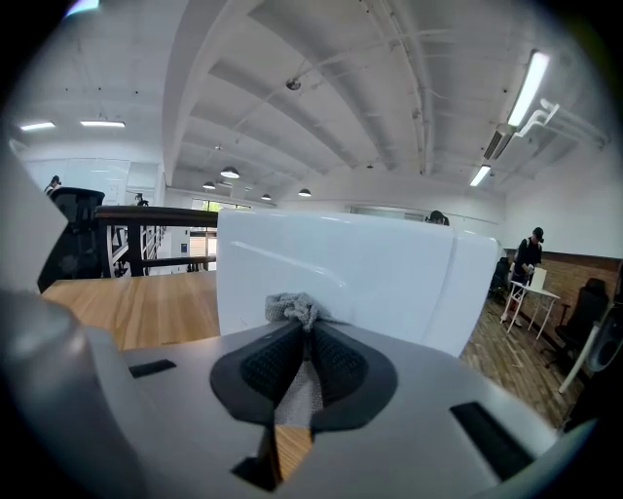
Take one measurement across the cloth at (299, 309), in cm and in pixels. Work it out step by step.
True size ≈ 5.3 cm
Endpoints: (266, 301), (335, 319)
Apparent size = √((335 - 266)² + (319 - 301)²) = 71 px
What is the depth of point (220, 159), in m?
4.212
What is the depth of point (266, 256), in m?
0.145
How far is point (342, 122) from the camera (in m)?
2.900
